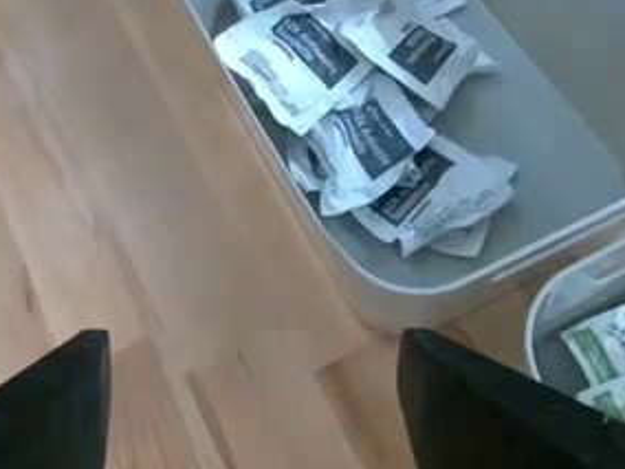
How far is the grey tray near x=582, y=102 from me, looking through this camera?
Estimated at 12.4 inches.
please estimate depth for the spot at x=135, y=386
Close to 11.1 inches.
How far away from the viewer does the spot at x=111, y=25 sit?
About 14.0 inches.
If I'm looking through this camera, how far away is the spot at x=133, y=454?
Estimated at 10.7 inches.
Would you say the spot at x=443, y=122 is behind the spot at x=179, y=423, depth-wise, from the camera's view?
Yes.
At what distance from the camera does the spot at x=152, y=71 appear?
13.5 inches, roughly.
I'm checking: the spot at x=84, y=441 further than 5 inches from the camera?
No.
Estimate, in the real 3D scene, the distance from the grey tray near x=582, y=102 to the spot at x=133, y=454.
~9.1 inches
